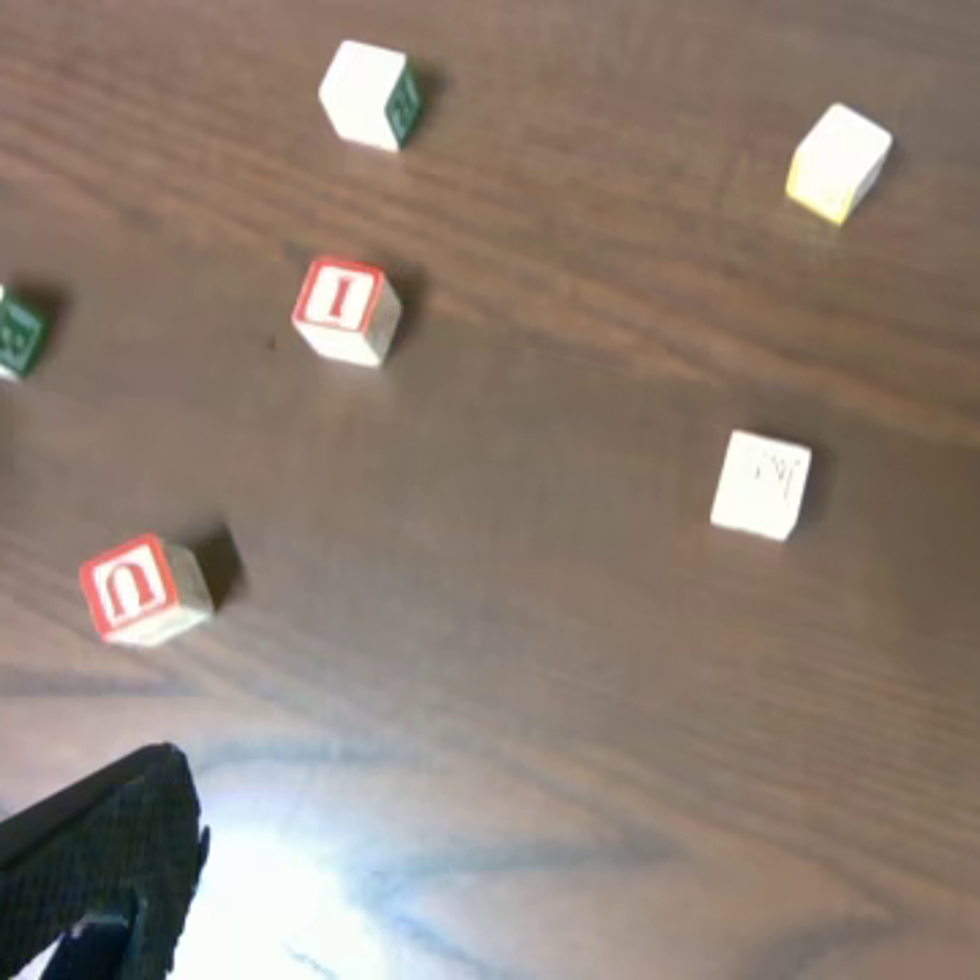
- What would you say the width of the pale block at (766, 466) is in cm? Format: JSON
- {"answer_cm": 3.0}
- Depth reading at the green-sided block at (401, 104) in cm? Format: JSON
- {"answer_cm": 39.5}
- What distance is there between the pale block at (766, 466) and the green-sided block at (401, 104) in cm? Format: JSON
- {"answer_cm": 23.3}
